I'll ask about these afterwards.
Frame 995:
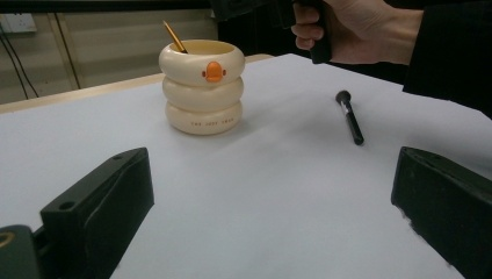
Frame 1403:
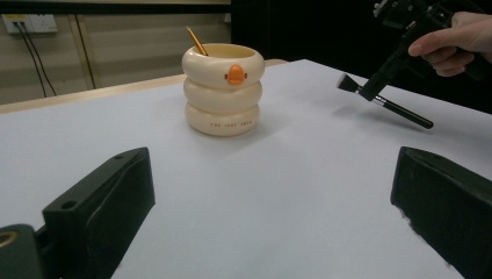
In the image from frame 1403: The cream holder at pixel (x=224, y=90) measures 10 centimeters across.
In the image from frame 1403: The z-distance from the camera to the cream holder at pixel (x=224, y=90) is 29 centimeters.
